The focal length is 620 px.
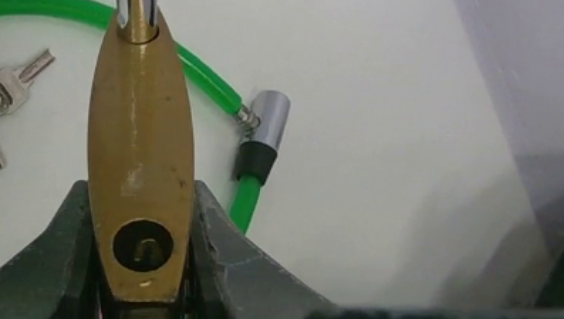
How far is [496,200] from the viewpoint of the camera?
1.955 ft

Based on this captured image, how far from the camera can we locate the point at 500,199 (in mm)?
603

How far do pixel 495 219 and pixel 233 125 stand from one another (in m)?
0.315

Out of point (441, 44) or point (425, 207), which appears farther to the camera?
point (441, 44)

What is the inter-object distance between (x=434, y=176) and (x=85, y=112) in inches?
12.55

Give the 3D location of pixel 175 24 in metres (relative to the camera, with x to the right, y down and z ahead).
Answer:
(-0.060, -0.077, 0.341)

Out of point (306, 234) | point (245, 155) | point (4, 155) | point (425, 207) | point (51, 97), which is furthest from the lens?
point (425, 207)

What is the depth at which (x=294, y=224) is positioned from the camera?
389 mm

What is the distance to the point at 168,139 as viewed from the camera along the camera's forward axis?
0.096 meters

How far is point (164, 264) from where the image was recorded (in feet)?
0.317

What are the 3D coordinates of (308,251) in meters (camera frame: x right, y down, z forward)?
(0.014, 0.057, 0.395)

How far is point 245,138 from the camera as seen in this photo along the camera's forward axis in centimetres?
35.5

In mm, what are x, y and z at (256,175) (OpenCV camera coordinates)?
(-15, 8, 344)

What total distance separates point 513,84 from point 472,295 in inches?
8.78

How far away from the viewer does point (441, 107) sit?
552 millimetres

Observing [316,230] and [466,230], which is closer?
[316,230]

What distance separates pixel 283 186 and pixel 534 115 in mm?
355

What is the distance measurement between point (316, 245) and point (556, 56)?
0.344 metres

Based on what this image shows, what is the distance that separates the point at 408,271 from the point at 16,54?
0.322 metres

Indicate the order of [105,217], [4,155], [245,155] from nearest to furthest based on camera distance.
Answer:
[105,217]
[4,155]
[245,155]

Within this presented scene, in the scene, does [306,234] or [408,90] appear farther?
[408,90]

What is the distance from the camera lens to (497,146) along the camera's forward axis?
620 millimetres

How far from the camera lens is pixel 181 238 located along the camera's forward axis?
9.7cm
